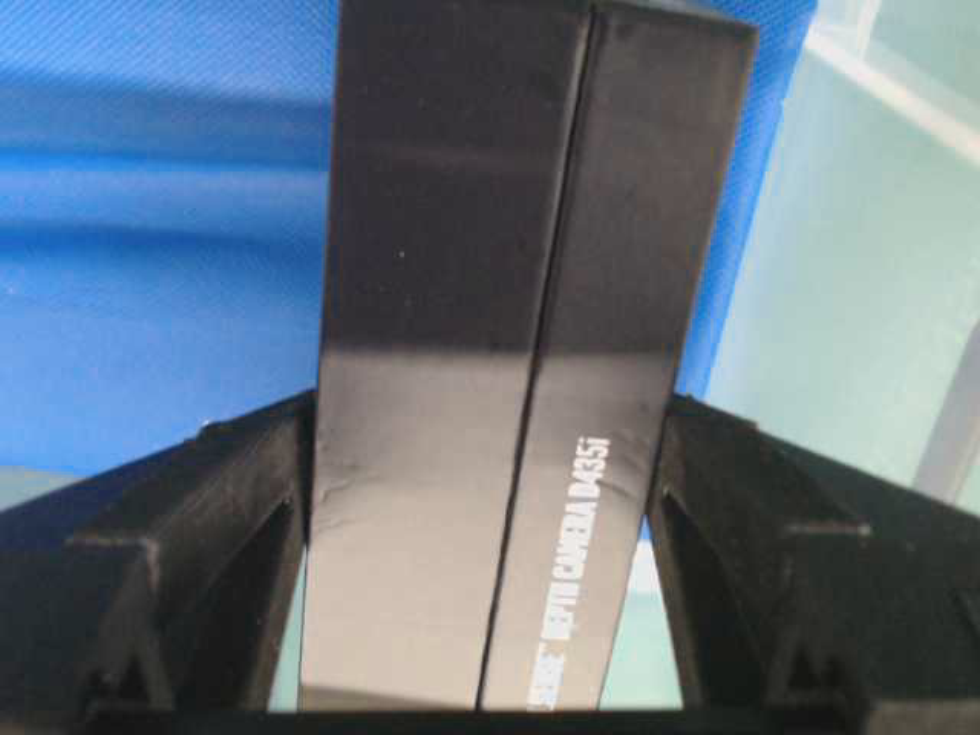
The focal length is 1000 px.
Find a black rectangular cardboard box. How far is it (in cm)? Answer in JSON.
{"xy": [668, 68], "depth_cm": 12.4}
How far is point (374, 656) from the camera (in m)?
0.165
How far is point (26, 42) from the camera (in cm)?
21.8
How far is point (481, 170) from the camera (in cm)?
12.9
